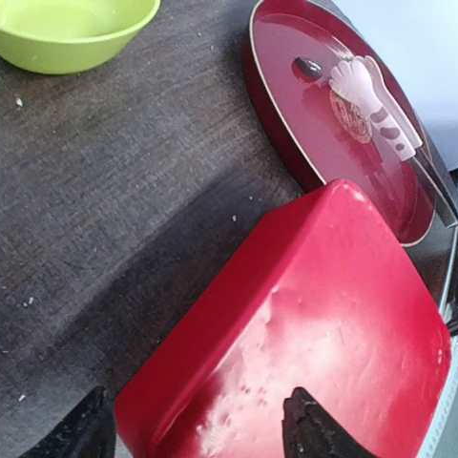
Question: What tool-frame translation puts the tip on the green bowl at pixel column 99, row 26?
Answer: The green bowl is 6.8 cm to the left, 14.4 cm up and 15.8 cm forward.

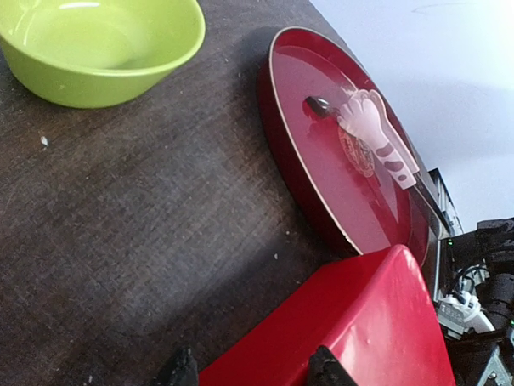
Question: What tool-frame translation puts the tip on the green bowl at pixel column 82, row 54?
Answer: The green bowl is 9.8 cm to the left, 11.6 cm up and 9.1 cm forward.

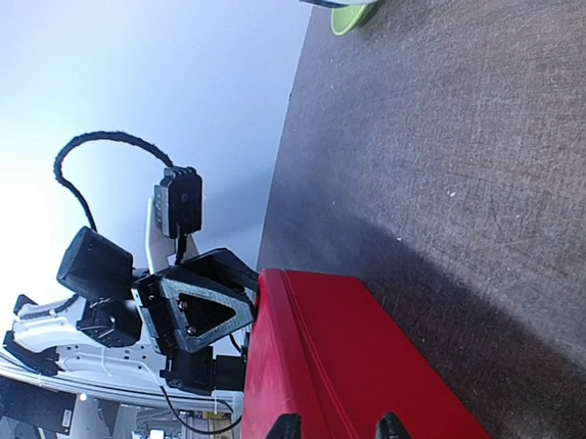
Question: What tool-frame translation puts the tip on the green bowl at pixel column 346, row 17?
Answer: The green bowl is 1.1 cm to the right, 17.5 cm up and 30.3 cm forward.

